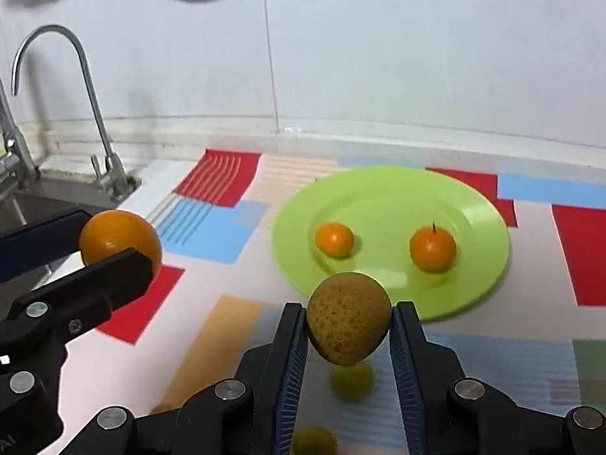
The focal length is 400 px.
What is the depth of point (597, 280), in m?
0.318
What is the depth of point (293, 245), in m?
0.357
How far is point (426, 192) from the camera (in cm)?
42.2
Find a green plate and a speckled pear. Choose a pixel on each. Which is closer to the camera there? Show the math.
Green plate: at (472, 215), depth ≈ 38.4 cm
Speckled pear: at (346, 315), depth ≈ 11.0 cm
Comparison: 11.0 < 38.4
Answer: speckled pear
